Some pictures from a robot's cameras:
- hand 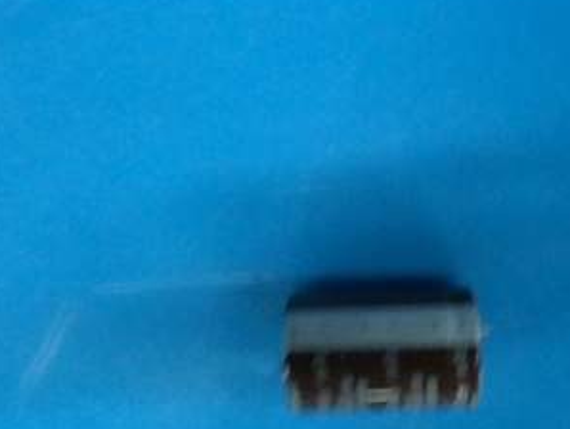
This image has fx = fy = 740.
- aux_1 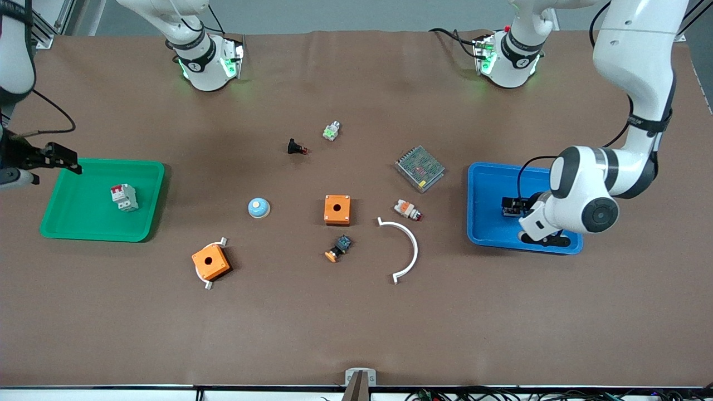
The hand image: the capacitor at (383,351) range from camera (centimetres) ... 17
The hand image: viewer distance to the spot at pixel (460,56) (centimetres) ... 16
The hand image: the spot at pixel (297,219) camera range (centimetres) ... 18
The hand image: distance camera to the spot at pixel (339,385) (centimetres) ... 18
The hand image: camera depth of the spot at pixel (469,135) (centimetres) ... 17
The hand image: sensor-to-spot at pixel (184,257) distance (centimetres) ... 19
